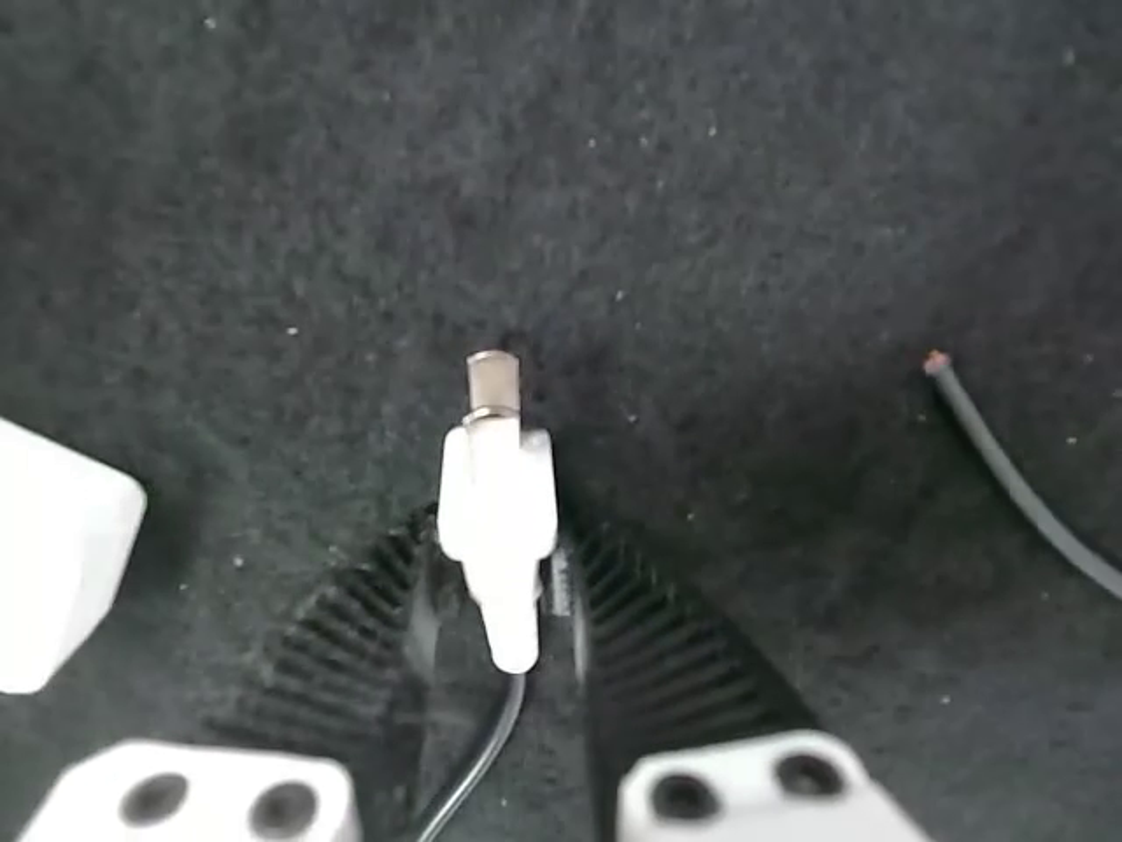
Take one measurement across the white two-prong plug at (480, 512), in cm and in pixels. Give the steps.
True size ≈ 1.6 cm
Edge pixels: (439, 512), (556, 512)
Apparent size = 556 − 439 = 117 px
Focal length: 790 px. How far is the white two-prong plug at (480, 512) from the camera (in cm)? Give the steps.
Distance = focal length × true size / apparent size = 790 × 1.6 / 117 = 10.8 cm
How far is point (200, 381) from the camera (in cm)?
10.7
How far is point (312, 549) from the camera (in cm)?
11.9
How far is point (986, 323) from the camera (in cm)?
9.8
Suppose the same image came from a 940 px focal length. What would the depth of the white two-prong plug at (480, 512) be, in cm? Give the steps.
Distance = focal length × true size / apparent size = 940 × 1.6 / 117 = 12.9 cm
